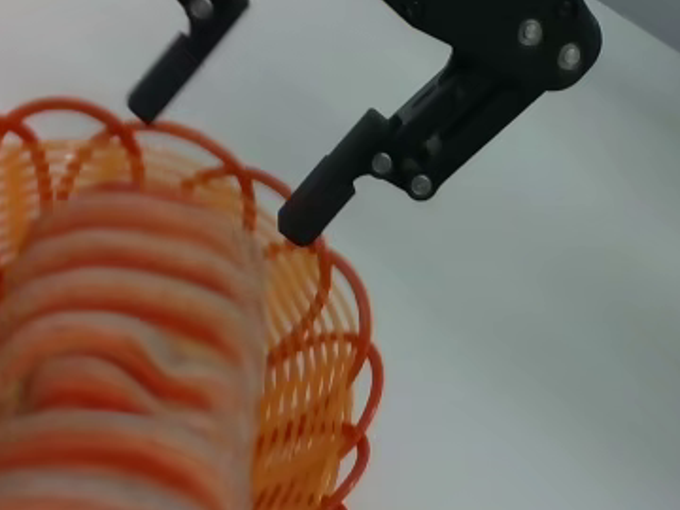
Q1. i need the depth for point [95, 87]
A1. 44.3 cm

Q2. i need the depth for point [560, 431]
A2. 39.7 cm

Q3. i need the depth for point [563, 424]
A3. 40.2 cm

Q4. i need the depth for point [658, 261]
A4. 53.4 cm

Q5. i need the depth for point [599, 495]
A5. 37.9 cm

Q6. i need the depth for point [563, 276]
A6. 48.6 cm

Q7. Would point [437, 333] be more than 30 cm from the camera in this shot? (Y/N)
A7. Y

